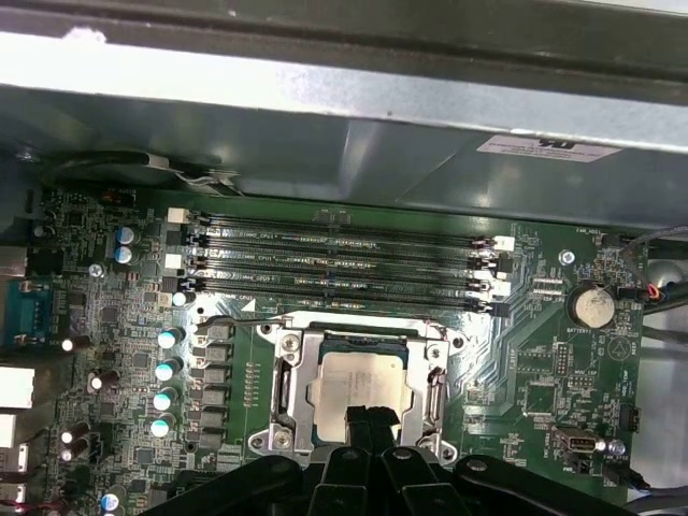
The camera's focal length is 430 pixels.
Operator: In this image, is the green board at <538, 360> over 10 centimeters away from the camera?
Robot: Yes
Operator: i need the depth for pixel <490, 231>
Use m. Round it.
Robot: 0.21
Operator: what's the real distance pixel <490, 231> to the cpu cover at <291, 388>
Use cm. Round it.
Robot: 12
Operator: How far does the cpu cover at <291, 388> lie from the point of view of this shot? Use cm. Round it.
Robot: 20
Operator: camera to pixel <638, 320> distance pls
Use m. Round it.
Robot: 0.22
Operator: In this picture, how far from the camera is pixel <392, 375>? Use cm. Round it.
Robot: 20
